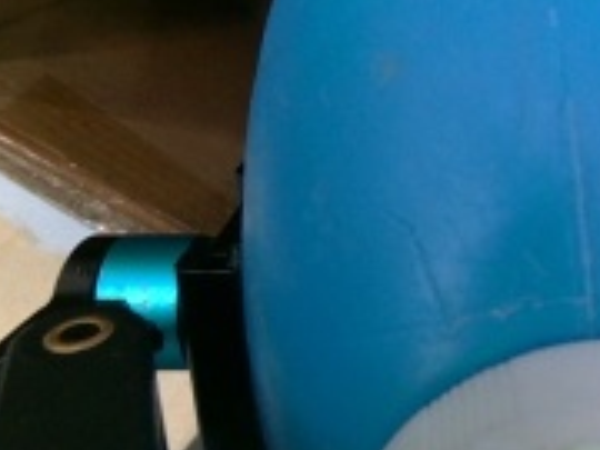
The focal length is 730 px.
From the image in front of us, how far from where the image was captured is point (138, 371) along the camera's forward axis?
7.3 cm

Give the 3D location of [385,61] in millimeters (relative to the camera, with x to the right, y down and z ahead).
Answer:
(8, -16, 71)

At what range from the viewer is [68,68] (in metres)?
0.152

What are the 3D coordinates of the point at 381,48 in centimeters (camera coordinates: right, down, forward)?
(0.8, -1.8, 7.1)

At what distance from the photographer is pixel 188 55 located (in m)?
0.198

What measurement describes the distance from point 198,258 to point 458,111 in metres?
0.039

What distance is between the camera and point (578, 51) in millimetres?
65

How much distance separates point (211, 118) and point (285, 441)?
0.111 m

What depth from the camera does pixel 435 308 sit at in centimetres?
6.6

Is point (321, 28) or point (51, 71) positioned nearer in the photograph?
point (321, 28)

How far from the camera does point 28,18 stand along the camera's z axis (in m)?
0.158

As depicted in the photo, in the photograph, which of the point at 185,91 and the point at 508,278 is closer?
the point at 508,278

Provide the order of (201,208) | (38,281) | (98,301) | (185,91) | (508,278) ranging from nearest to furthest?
(508,278) → (98,301) → (201,208) → (185,91) → (38,281)

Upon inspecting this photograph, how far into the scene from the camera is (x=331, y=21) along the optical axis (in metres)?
0.075

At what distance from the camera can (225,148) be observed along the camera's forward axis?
0.170 m

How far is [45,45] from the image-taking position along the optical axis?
0.505 feet

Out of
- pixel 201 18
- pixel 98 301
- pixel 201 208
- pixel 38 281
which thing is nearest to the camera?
pixel 98 301

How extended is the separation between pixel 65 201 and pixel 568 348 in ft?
0.294

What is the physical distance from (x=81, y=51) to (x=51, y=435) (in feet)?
0.365

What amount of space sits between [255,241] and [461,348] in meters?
0.026

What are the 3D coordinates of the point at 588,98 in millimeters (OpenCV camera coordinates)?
(27, -12, 65)

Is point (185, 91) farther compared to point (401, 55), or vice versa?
point (185, 91)
